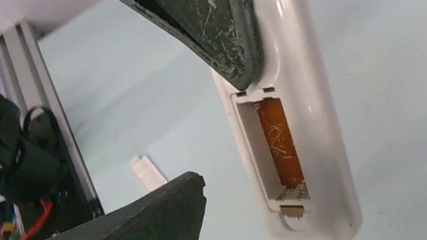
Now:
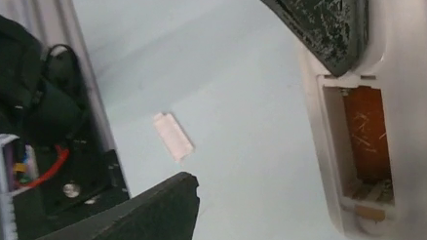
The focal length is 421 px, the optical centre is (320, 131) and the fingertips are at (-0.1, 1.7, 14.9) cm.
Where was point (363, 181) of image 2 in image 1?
[286, 187]
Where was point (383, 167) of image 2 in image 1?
[298, 169]
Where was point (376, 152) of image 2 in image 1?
[291, 158]
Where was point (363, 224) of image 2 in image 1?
[288, 223]
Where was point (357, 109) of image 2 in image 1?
[270, 122]
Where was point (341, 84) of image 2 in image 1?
[250, 99]
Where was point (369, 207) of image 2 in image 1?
[291, 204]
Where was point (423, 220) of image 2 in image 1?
[336, 209]
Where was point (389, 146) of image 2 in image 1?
[295, 147]
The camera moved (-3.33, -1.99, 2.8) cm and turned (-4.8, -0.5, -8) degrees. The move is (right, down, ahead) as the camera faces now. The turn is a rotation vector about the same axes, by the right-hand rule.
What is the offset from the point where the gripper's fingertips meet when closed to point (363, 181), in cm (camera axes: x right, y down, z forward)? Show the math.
Same point in image 1: (286, 187)
Lens distortion: small
Without the rotation = (286, 187) rotated by (4.8, 0.5, 8) degrees = (285, 147)
Shift in x = 285 − 363 = -78 px
Pixels from centre = 285 − 320 = -35 px
Depth = (focal length × move right − pixels from centre × move ahead) / shift = (421 × (-3.33) − (-35) × 2.8) / (-78) = (-1401.93 − (-98)) / (-78) = -1303.93 / (-78) = 16.7 cm
Right of the camera = (x − centre x) × depth / focal length = (363 − 320) × 16.7 / 421 = 1.7 cm
Down from the camera = (y − centre y) × depth / focal length = (181 − 131) × 16.7 / 421 = 2.0 cm
Offset = (right, down, depth) − fingertips = (1.7, 2.0, 16.7) − (-0.1, 1.7, 14.9) = (1.8, 0.3, 1.8) cm
Is that point where the fingertips would close? maybe
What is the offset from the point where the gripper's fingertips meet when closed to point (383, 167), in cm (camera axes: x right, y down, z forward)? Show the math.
Same point in image 1: (298, 169)
Lens distortion: small
Without the rotation = (298, 169) rotated by (4.8, 0.5, 8) degrees = (299, 131)
Shift in x = 299 − 383 = -84 px
Pixels from centre = 299 − 320 = -21 px
Depth = (focal length × move right − pixels from centre × move ahead) / shift = (421 × (-3.33) − (-21) × 2.8) / (-84) = (-1401.93 − (-58.8)) / (-84) = -1343.13 / (-84) = 16.0 cm
Right of the camera = (x − centre x) × depth / focal length = (383 − 320) × 16.0 / 421 = 2.4 cm
Down from the camera = (y − centre y) × depth / focal length = (167 − 131) × 16.0 / 421 = 1.4 cm
Offset = (right, down, depth) − fingertips = (2.4, 1.4, 16.0) − (-0.1, 1.7, 14.9) = (2.5, -0.3, 1.1) cm
Is that point where the fingertips would close? maybe
